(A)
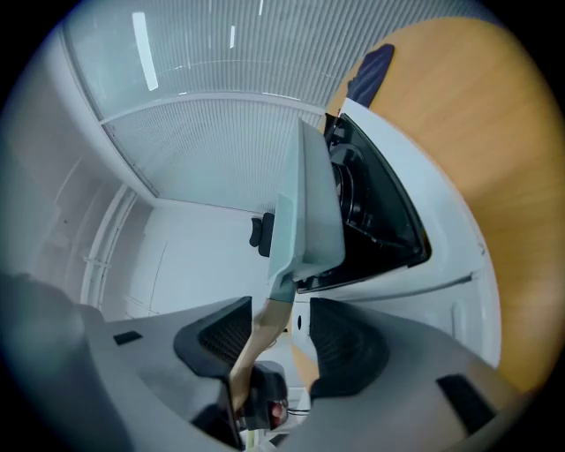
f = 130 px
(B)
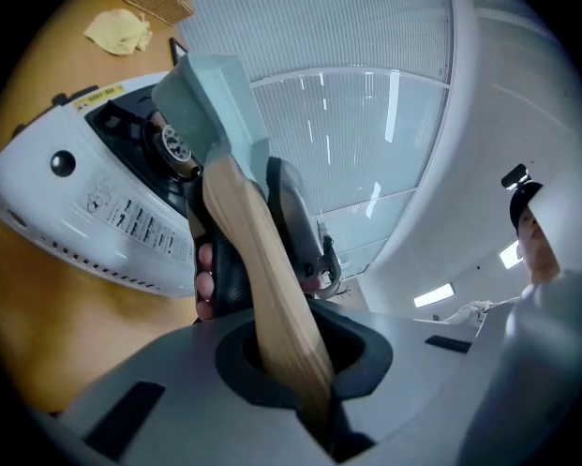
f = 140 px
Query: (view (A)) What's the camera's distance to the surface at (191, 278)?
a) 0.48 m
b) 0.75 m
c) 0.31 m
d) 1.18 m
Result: d) 1.18 m
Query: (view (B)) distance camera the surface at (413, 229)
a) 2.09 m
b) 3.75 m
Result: a) 2.09 m
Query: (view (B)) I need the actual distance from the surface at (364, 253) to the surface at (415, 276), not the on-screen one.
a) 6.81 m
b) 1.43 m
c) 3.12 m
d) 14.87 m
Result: b) 1.43 m
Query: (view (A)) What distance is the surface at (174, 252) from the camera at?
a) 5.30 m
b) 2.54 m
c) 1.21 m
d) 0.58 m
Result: c) 1.21 m
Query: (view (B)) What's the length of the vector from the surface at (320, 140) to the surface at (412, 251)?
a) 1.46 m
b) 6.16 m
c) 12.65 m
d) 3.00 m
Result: d) 3.00 m
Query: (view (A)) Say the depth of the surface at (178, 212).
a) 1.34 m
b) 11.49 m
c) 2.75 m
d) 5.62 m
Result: a) 1.34 m
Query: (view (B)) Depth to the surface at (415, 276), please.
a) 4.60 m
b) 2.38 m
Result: b) 2.38 m
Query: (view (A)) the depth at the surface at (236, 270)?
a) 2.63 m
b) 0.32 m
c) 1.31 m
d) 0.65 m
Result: c) 1.31 m
